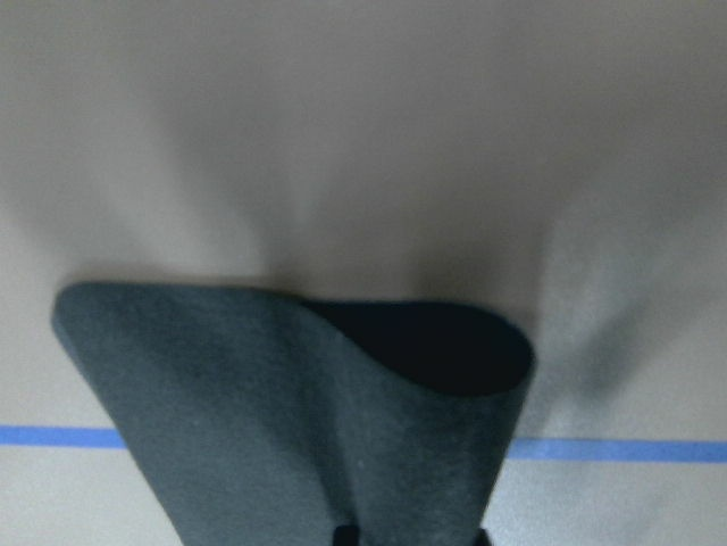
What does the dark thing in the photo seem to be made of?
It seems to be made of a soft, flexible material such as fabric.
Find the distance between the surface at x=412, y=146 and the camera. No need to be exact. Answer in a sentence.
Relative to the camera, the surface at x=412, y=146 sits at a depth of 8 cm.
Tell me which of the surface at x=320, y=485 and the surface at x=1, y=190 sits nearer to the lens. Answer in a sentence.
Of the surface at x=320, y=485 and the surface at x=1, y=190, the one in front from the camera's view is the surface at x=1, y=190.
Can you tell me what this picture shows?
It is a blurry close-up of a dark grey, soft-looking item with an opening at its top edge, in front of a pale surface crossed by a blue line.
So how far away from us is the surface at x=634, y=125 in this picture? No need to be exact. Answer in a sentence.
Looking through the camera, the surface at x=634, y=125 is about 8 cm away.
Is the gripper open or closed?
I can't tell, because no gripper fingers can be clearly made out in this photo.
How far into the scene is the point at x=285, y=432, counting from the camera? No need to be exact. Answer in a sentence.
The distance between the lens and the point at x=285, y=432 is 12 cm.
